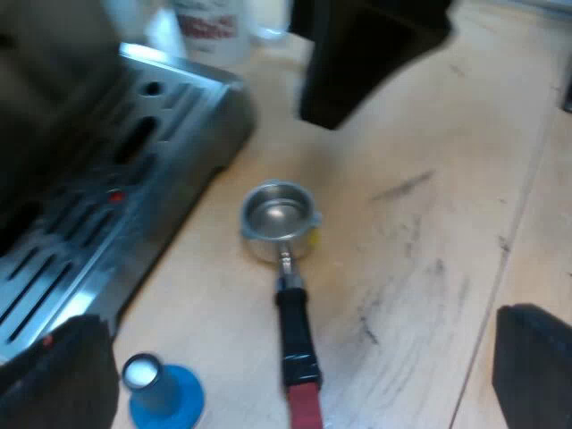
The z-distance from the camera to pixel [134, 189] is 41.2cm.
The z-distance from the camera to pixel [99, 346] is 11.0cm.
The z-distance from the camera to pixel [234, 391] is 38.1cm.
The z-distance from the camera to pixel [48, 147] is 44.0cm.
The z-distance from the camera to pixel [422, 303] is 40.9cm.
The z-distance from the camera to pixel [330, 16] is 20.2cm.
